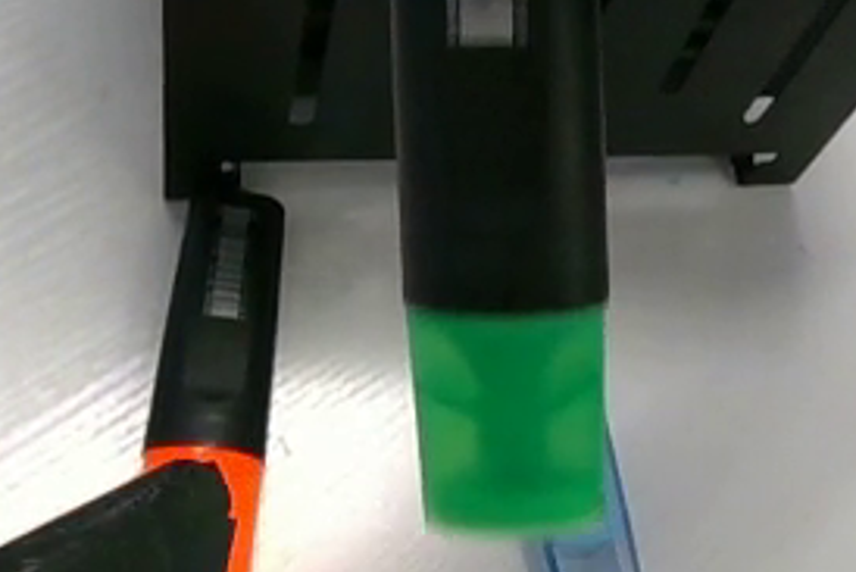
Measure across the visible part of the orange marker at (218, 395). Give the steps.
Actual size ~ 2.6 cm
Opposite edges: (155, 387), (270, 402)
Size in pixels = sqrt((270 - 155)**2 + (402 - 387)**2) = 116 px
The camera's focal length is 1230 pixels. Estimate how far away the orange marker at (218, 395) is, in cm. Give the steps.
Distance from the camera = focal length * actual size / size in pixels = 1230 * 2.6 / 116 = 27.6 cm
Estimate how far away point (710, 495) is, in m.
0.334
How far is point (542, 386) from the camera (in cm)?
15.7
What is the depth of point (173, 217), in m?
0.317
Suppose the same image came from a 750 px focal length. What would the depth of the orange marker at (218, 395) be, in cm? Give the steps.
Distance from the camera = focal length * actual size / size in pixels = 750 * 2.6 / 116 = 16.8 cm
